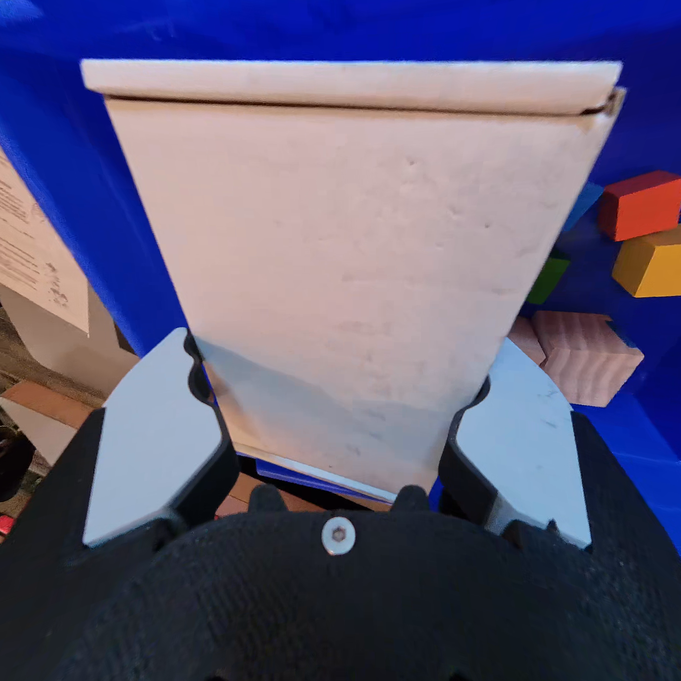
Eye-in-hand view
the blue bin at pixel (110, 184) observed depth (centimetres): 11.4
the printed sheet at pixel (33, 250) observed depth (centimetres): 26.3
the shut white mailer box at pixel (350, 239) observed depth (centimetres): 7.0
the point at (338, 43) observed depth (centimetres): 10.1
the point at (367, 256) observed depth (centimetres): 7.1
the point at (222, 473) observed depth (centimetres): 7.0
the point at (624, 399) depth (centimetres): 19.2
